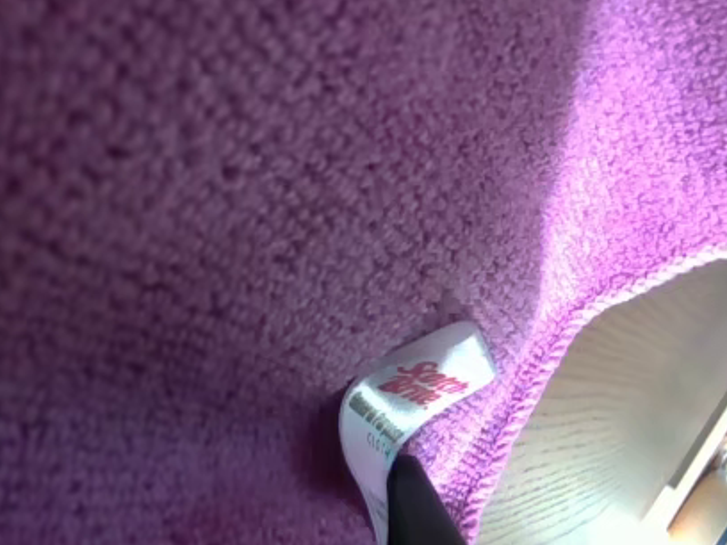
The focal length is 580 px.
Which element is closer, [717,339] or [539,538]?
[539,538]

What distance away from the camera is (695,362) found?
13.69 inches

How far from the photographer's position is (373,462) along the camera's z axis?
0.270ft

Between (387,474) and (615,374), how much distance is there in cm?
15.6

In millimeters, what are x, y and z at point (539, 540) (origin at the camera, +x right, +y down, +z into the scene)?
(78, 119, 252)

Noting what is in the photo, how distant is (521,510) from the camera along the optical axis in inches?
7.85

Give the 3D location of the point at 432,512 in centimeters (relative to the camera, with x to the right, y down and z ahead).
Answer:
(0.9, 3.0, 7.2)

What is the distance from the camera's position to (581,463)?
0.24 m

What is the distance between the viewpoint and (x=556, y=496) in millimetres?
235

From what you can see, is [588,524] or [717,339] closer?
[588,524]

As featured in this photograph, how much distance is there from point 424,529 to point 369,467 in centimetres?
1.7

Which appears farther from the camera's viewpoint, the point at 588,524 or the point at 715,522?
the point at 715,522

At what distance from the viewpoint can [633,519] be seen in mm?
553

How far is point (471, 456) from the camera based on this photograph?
12.5 centimetres

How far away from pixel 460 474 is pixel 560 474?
0.11 m

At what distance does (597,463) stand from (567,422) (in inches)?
3.68

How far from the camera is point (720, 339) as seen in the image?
0.39 metres
